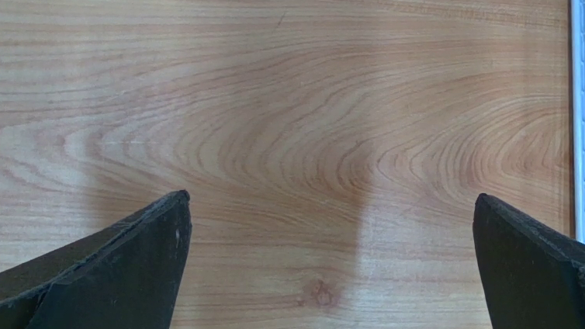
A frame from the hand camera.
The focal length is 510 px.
### Distance from the point at (348, 21) to the point at (575, 299), in inches? Just the number.
5.4

### The point at (78, 262) or the point at (328, 204), farther from camera?
point at (328, 204)

### The point at (575, 299) and the point at (373, 326): which is further from the camera?
point at (373, 326)

### What is the Euclidean distance between the point at (254, 22) and the point at (372, 245), in inches? Just the number.
3.8

### distance from camera to the point at (254, 22), in inches? Just the number.
7.4

### Give the depth of the point at (348, 21) relative to the camera. [inches] Just the number.
7.6

### Please report the distance between the lens and the point at (372, 245). [inches] Just the number.
7.8

